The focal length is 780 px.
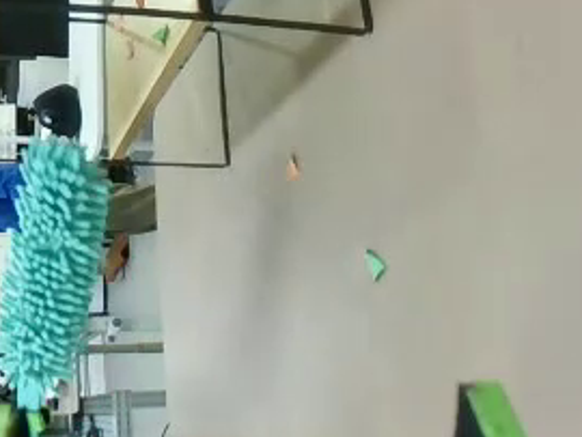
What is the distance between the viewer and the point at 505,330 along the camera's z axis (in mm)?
508

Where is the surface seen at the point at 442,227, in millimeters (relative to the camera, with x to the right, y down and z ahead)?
(115, 7, 580)

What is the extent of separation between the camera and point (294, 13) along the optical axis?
0.828 metres

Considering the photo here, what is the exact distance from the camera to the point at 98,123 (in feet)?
6.948

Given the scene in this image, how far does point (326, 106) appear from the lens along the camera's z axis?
0.758 metres

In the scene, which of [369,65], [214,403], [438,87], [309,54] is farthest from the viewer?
[214,403]

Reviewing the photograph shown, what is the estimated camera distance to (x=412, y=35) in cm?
61.3

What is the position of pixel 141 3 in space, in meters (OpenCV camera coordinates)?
(-0.154, -0.225, 0.774)

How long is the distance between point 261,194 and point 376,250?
27.1 centimetres

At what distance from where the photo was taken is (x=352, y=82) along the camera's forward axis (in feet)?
2.329

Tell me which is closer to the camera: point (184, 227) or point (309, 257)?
point (309, 257)

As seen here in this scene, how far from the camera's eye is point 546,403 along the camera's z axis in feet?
1.530

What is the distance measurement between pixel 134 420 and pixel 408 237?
220.6cm

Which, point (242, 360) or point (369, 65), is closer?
point (369, 65)

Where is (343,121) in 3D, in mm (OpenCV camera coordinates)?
(51, -91, 728)

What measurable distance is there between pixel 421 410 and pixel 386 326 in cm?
8.5

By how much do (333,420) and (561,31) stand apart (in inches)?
17.45

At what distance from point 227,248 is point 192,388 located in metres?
0.269

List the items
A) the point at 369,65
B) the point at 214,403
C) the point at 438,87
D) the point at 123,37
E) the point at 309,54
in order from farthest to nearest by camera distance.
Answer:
1. the point at 214,403
2. the point at 123,37
3. the point at 309,54
4. the point at 369,65
5. the point at 438,87

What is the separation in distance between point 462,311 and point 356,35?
0.901 feet

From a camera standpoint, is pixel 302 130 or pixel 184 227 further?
pixel 184 227

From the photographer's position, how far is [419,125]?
610 millimetres

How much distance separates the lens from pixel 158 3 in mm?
710
